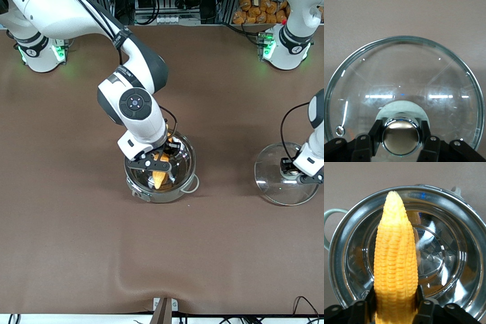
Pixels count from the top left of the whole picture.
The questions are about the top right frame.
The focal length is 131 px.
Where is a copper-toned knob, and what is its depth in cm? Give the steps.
Location: (401, 136)
Edges: (388, 125), (412, 150)
Apparent span = √((412 − 388)² + (150 − 125)²) = 35 px
Actual span ≈ 3.6 cm
Distance = focal length × actual span / apparent span = 131 × 3.6 / 35 = 13.5 cm
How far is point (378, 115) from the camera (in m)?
0.161
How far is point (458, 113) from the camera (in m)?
0.213
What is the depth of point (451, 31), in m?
0.207
